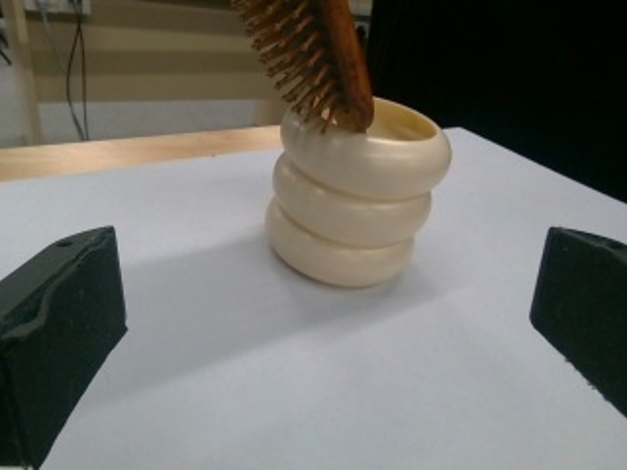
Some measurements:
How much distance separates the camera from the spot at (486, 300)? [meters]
I'd estimate 0.292m.

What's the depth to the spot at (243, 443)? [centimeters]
Estimated at 17.3cm.

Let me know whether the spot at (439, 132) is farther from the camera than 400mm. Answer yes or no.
No.

